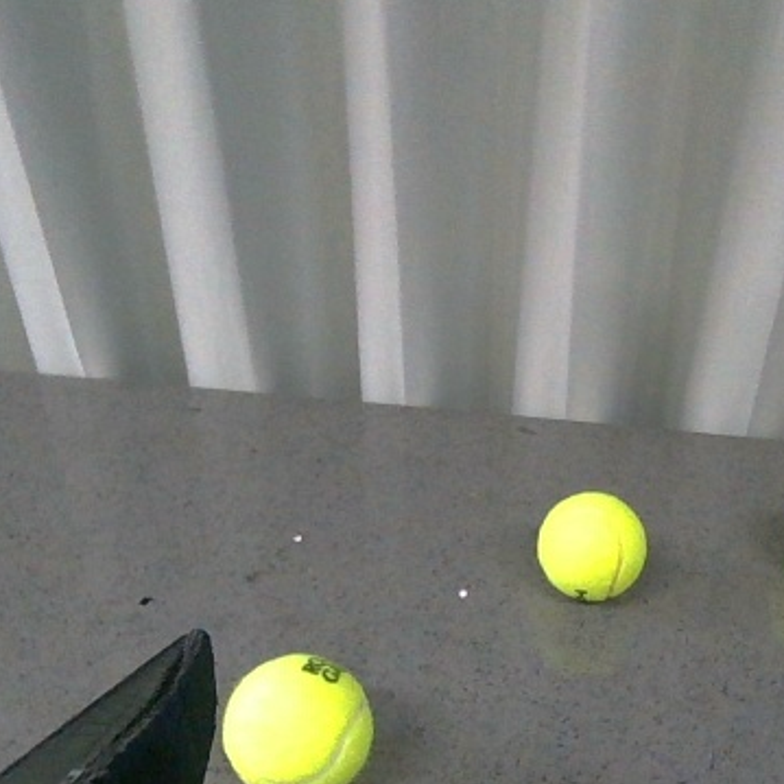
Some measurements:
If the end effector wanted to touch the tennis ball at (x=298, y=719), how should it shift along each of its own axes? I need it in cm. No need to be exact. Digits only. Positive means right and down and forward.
-9, +21, +20
